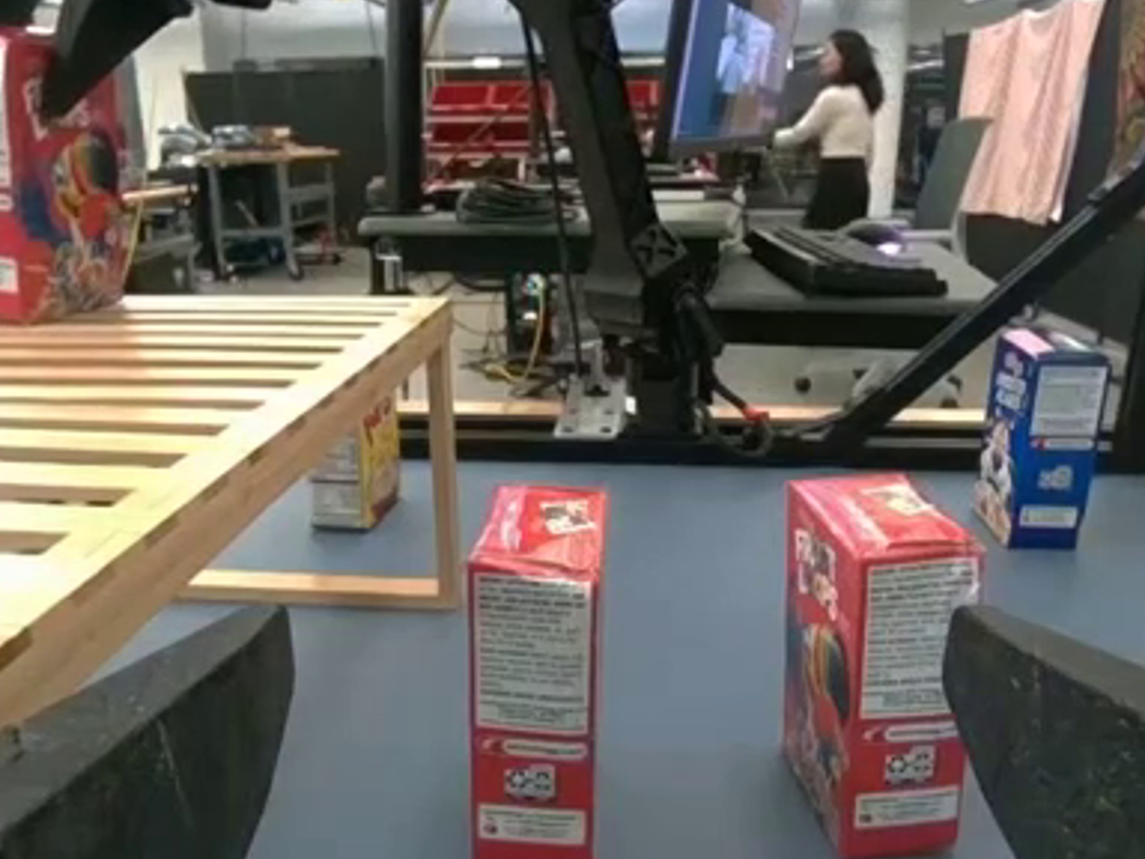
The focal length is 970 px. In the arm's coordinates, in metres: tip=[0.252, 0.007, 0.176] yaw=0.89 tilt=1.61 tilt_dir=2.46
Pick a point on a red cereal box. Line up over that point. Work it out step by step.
Red cereal box: at (544, 538)
Where the gripper would land: (620, 832)
Error right in the picture ≈ -0.009 m
Error up in the picture ≈ 0.197 m
Picture right, in the arm's axes = (cos(yaw), sin(yaw)) = (cos(0.89), sin(0.89)) = (0.629, 0.777)
Picture up, in the arm's axes = (-sin(yaw), cos(yaw)) = (-0.777, 0.629)
Move = error right × picture right + error up × picture up = -0.009 × (0.629, 0.777) + 0.197 × (-0.777, 0.629) = (-0.159, 0.117) m
Target = tip + move = (0.252, 0.007) + (-0.159, 0.117) = (0.093, 0.124) m
Distance to move = √((-0.159)² + 0.117²) = 0.197 m
Lined up before the move (within 0.02 m)? 0.197 ≥ 0.02, so no
